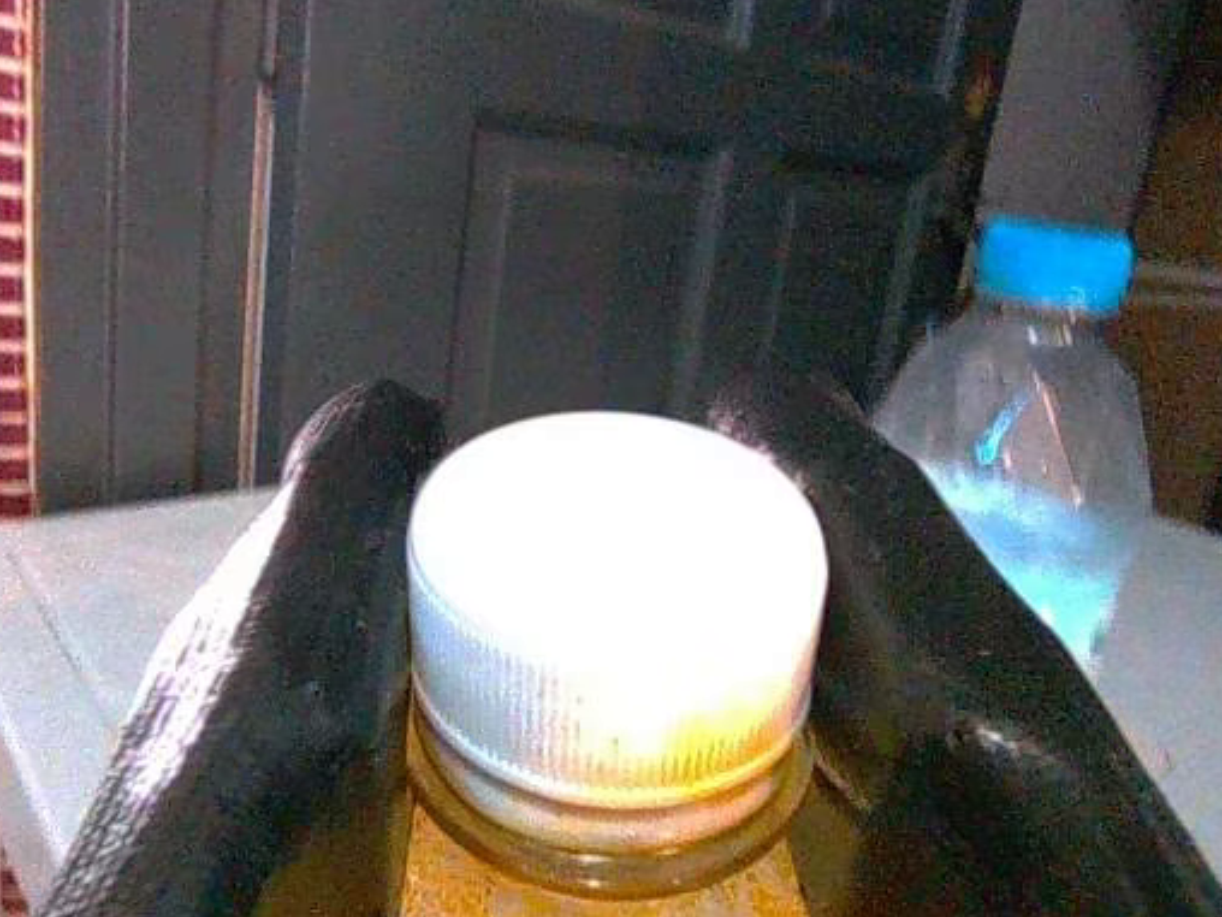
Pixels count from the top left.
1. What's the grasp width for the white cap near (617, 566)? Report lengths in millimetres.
26 mm
